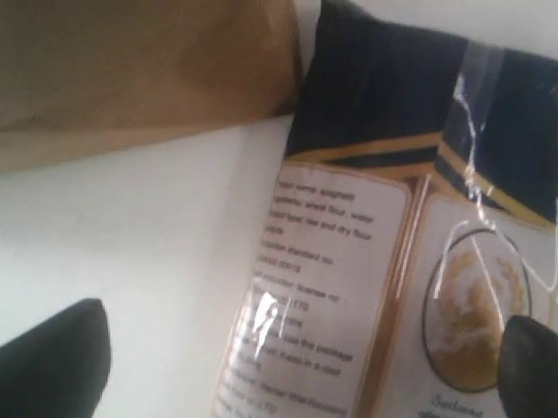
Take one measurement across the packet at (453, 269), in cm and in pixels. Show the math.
True size ≈ 8.3 cm
Edge pixels: (265, 226), (556, 293)
Size in pixels = √((556 − 265)² + (293 − 226)²) = 299 px
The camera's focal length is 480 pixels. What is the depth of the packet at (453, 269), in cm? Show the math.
Depth = focal length × true size ÷ size in pixels = 480 × 8.3 ÷ 299 = 13.3 cm
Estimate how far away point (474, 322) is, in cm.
13.1
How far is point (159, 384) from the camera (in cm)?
16.0
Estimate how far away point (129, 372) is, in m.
0.161
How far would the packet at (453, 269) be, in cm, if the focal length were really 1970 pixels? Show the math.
Depth = focal length × true size ÷ size in pixels = 1970 × 8.3 ÷ 299 = 54.7 cm
